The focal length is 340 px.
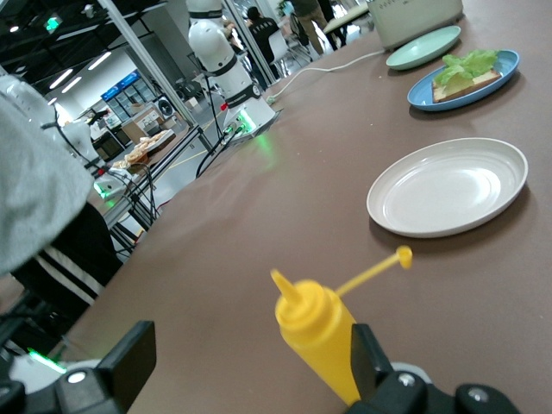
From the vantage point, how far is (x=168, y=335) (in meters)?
0.528

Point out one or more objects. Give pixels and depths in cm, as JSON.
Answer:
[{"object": "yellow bottle", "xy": [315, 337], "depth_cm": 21.1}, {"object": "plate", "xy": [428, 97], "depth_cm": 69.2}]

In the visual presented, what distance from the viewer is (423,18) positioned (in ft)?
3.405

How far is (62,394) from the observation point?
0.098m

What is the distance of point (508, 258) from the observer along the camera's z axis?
0.334 metres

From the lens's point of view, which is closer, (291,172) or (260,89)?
(291,172)

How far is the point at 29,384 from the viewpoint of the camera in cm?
46.6

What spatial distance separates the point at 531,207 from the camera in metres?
0.367

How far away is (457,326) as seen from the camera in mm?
309

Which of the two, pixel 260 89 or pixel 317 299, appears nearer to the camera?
pixel 317 299

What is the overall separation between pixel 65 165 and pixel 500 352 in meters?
0.959

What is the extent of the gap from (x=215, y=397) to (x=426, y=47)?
99.7cm

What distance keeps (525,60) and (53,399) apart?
32.13 inches

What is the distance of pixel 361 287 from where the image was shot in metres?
0.403

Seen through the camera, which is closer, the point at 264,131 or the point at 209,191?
the point at 209,191

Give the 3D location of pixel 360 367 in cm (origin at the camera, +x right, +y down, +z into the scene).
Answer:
(3.2, 6.3, 13.0)

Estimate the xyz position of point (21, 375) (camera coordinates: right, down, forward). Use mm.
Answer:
(-360, 235, 465)

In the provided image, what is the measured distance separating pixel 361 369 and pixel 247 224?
0.564 metres
